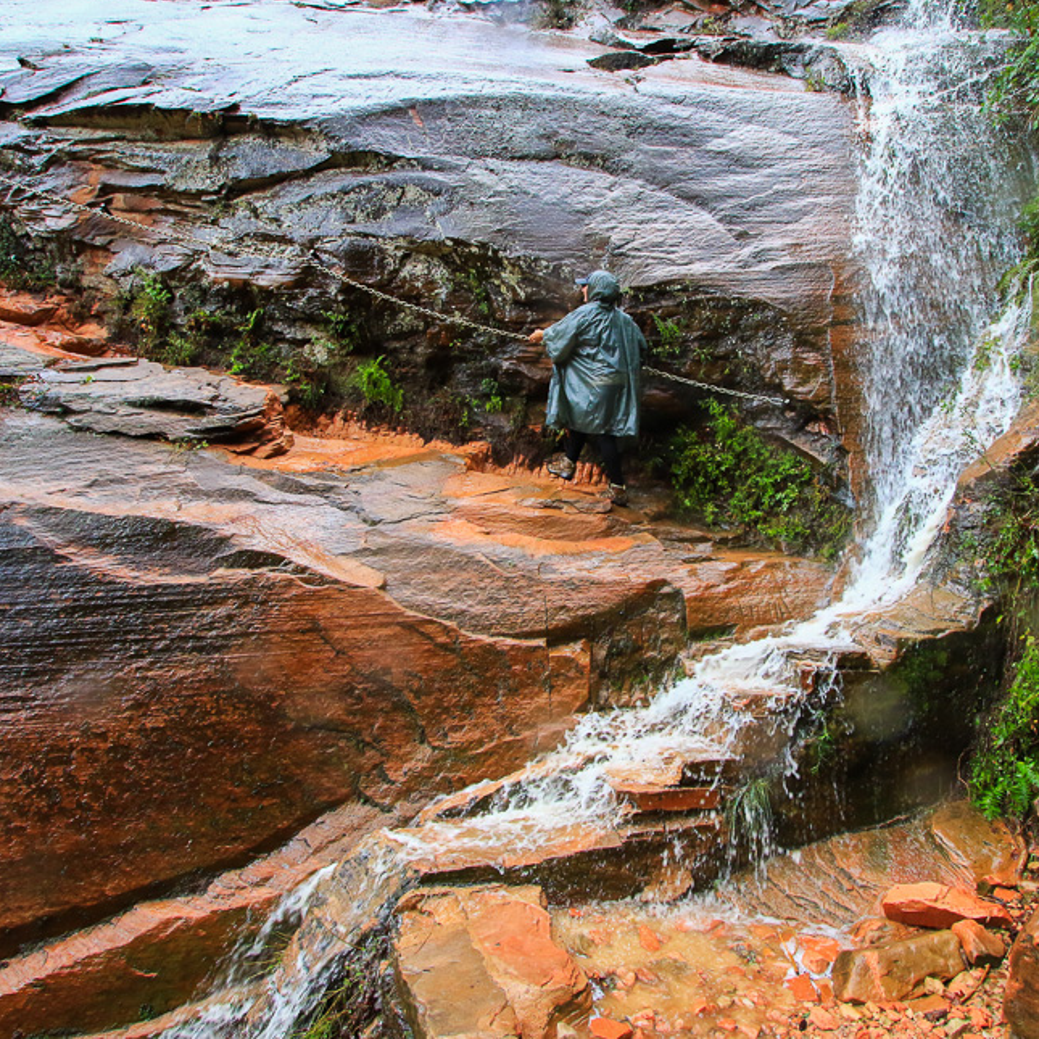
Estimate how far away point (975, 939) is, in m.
4.186
